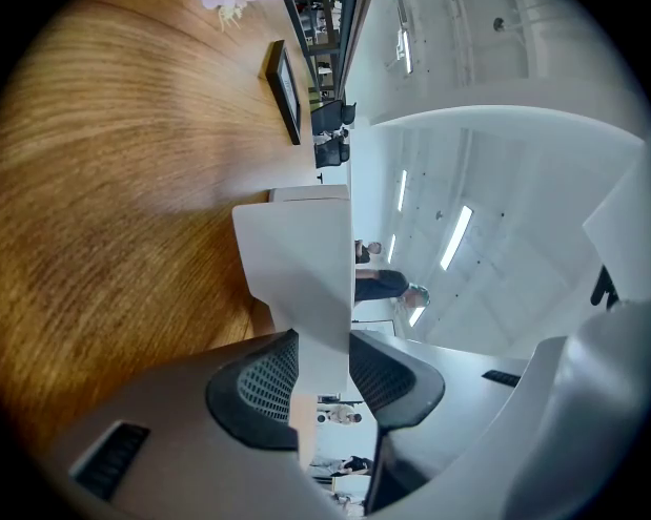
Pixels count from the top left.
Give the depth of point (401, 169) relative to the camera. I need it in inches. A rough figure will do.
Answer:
Point (401, 169) sits about 182 in away.
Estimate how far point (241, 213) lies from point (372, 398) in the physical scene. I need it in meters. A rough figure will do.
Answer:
About 0.14 m, straight-line.
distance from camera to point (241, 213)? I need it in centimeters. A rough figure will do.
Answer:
I'd say 9 cm.
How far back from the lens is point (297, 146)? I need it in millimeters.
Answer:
290 mm, roughly.
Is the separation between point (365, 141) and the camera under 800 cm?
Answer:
yes
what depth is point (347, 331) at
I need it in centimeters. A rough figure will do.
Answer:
About 11 cm.
